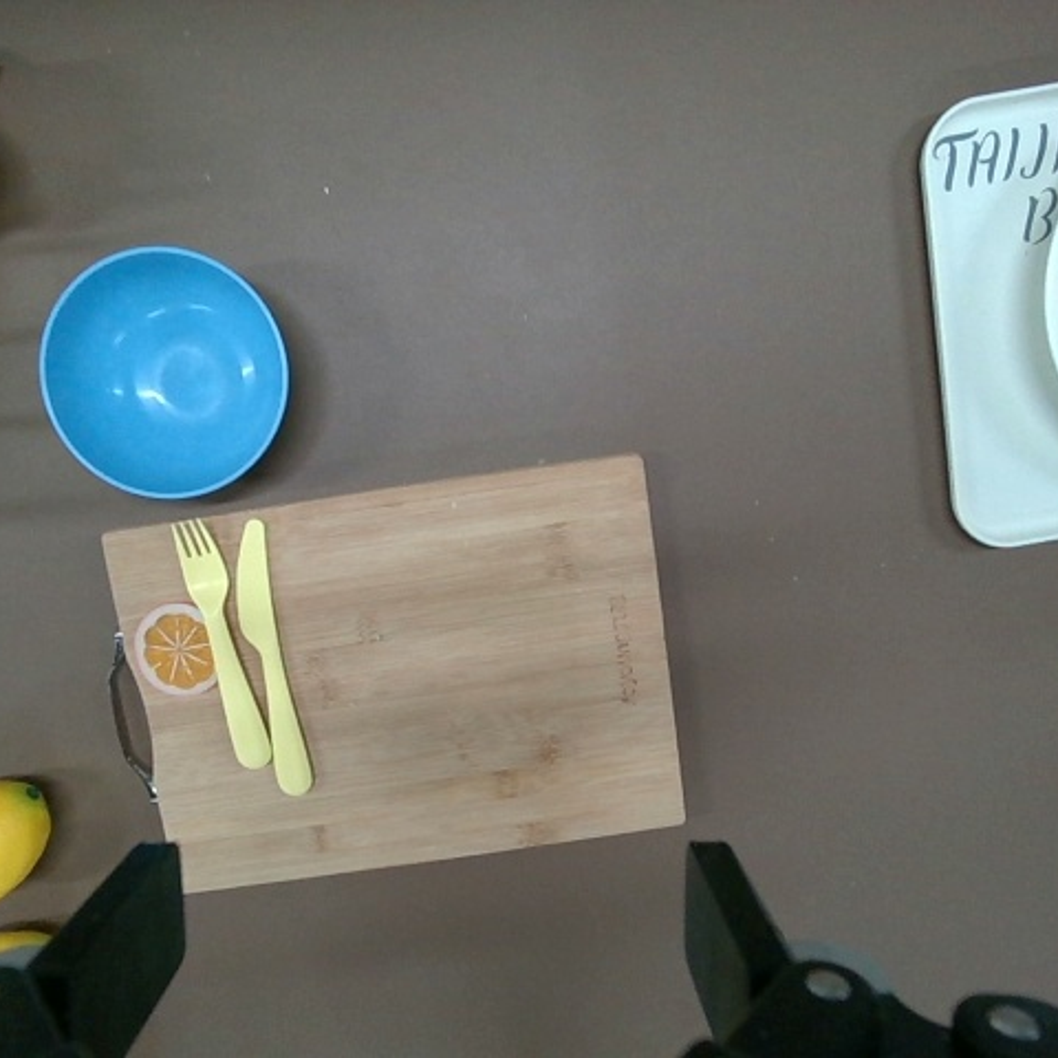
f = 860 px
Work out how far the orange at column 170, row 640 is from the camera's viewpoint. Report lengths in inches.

20.4 inches

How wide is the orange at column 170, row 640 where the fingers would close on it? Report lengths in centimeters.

4.7 centimeters

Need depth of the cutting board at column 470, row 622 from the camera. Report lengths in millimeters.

522 millimeters

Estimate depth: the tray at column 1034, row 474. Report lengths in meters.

0.522 meters

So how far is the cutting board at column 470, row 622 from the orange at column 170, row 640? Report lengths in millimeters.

183 millimeters

